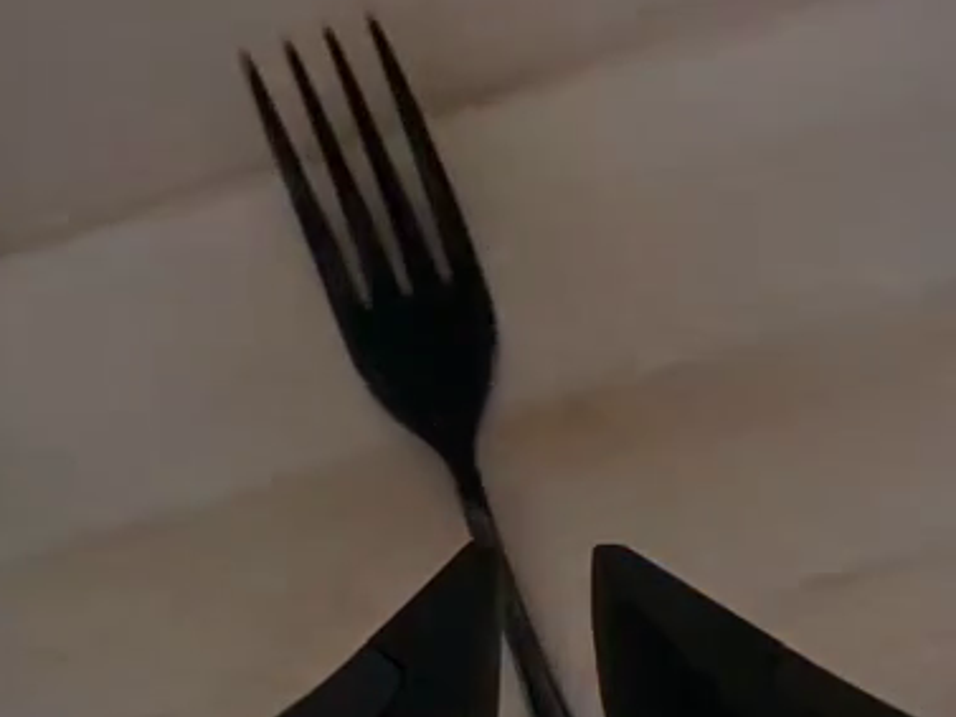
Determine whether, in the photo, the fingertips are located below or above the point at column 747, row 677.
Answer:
Above
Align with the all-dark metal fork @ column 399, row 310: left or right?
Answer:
Left
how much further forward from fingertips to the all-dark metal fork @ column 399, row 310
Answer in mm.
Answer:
Approx. 36 millimeters
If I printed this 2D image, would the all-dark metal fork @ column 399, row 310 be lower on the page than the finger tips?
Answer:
No
